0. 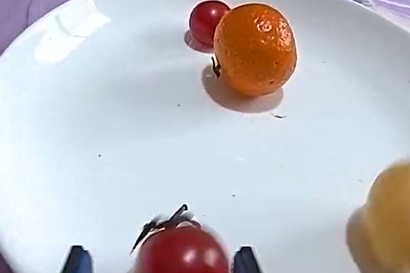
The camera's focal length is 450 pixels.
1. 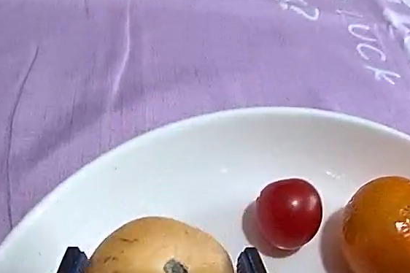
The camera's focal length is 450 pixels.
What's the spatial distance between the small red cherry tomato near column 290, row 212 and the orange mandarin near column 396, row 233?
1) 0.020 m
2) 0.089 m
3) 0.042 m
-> 3
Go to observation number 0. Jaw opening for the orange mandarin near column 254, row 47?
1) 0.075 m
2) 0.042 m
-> 2
